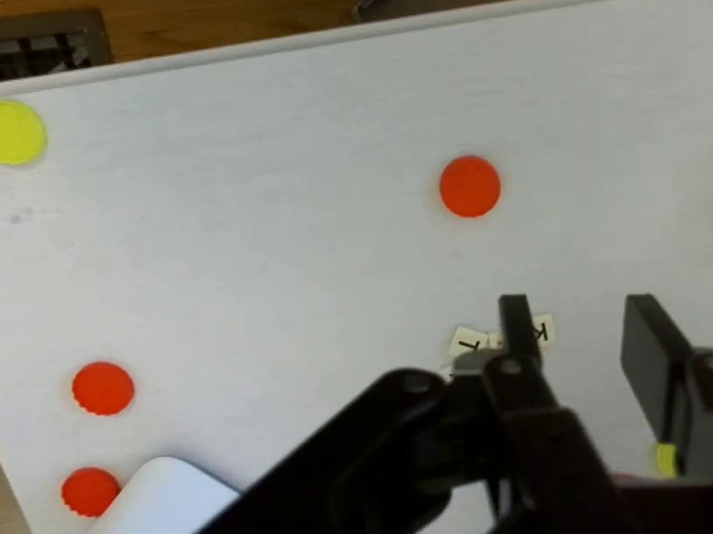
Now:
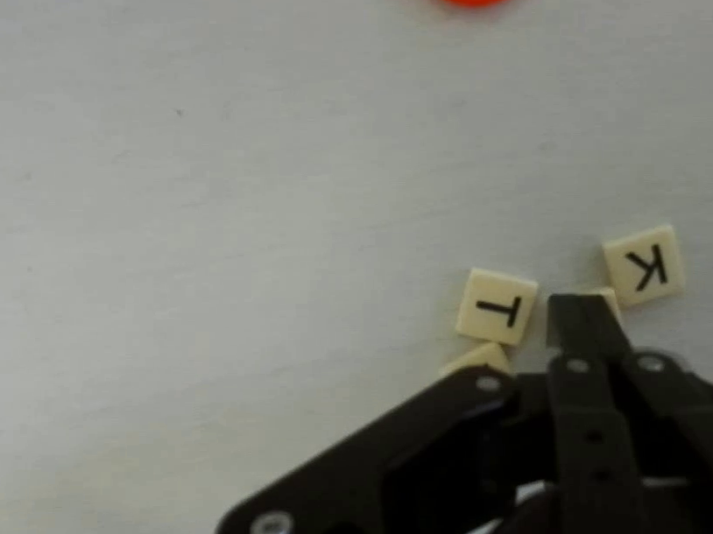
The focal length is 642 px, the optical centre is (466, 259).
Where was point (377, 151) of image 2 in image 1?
[419, 272]
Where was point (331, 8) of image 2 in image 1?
[406, 212]
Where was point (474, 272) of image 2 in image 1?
[459, 329]
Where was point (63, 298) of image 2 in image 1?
[266, 325]
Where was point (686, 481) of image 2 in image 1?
on the gripper
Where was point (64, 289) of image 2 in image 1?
[267, 321]
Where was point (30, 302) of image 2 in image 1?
[250, 326]
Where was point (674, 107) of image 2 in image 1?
[557, 263]
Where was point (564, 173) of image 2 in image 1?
[505, 288]
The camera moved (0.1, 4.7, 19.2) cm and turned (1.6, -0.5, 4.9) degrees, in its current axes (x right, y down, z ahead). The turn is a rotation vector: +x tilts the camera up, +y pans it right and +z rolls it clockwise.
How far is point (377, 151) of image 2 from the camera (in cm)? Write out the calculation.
In image 1: (419, 272)
Lens distortion: small
Without the rotation = (419, 272) rotated by (-1.6, 0.5, -4.9) degrees = (427, 294)
Shift in y = 294 - 151 = 143 px
Pixels from centre = 294 - 259 = 35 px
Depth = (focal length · move down - pixels from centre · move ahead) / shift = (642 · 4.7 - 35 · 19.2) / 143 = (3017.4 - 672) / 143 = 2345.4 / 143 = 16.4 cm
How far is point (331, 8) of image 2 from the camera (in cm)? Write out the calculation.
In image 1: (406, 212)
Lens distortion: small
Without the rotation = (406, 212) rotated by (-1.6, 0.5, -4.9) degrees = (409, 235)
Shift in y = 235 - 8 = 227 px
Pixels from centre = 235 - 259 = -24 px
Depth = (focal length · move down - pixels from centre · move ahead) / shift = (642 · 4.7 - (-24) · 19.2) / 227 = (3017.4 - (-460.8)) / 227 = 3478.2 / 227 = 15.3 cm
